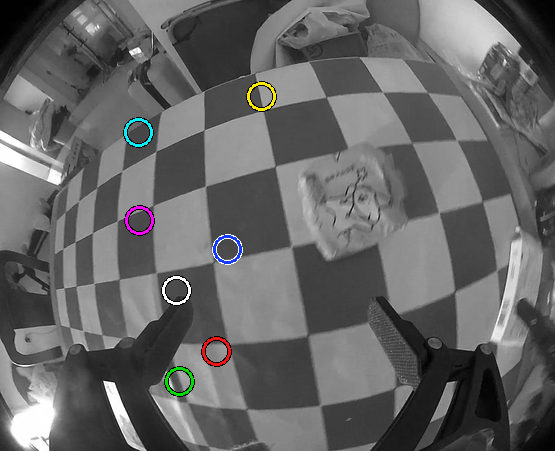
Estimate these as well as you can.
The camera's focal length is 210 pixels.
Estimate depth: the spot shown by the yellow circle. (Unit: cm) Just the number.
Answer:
22.2
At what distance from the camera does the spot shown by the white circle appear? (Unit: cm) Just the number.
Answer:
19.5
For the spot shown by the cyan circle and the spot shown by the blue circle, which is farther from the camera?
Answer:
spot shown by the cyan circle
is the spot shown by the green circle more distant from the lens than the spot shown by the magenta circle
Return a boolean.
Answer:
False
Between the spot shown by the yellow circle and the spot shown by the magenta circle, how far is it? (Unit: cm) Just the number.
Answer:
21.2
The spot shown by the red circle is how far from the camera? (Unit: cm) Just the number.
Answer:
17.8
